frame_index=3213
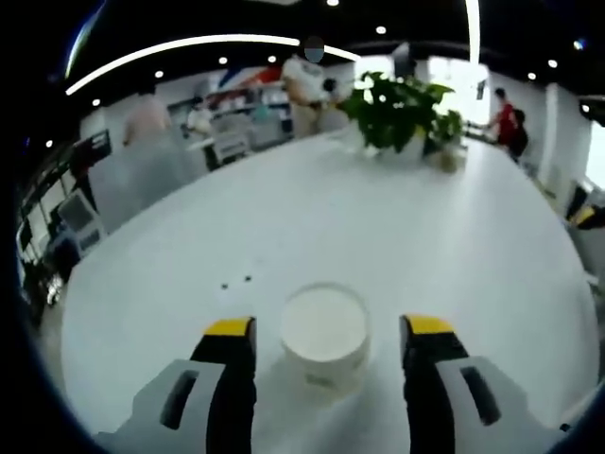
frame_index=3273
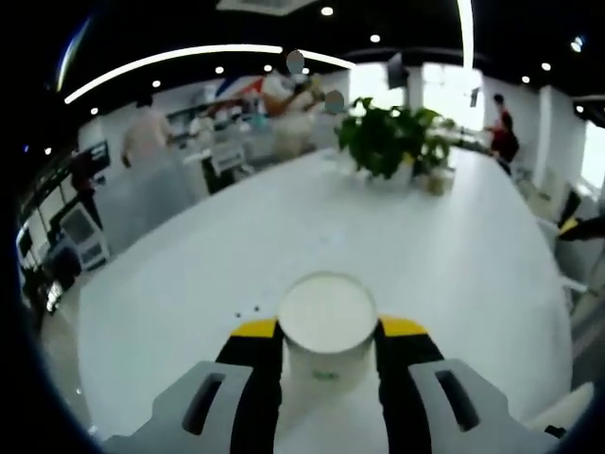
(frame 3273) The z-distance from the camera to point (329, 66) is four hundred thirty-six centimetres.
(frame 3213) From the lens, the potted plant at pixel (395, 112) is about forty-three centimetres away.
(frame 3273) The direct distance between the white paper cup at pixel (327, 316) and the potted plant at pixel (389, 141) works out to fifty-two centimetres.
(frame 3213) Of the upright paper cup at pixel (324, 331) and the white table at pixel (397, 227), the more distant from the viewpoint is the white table.
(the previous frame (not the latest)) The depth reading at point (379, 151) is sixty-eight centimetres.
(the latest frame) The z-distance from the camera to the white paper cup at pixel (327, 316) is nine centimetres.
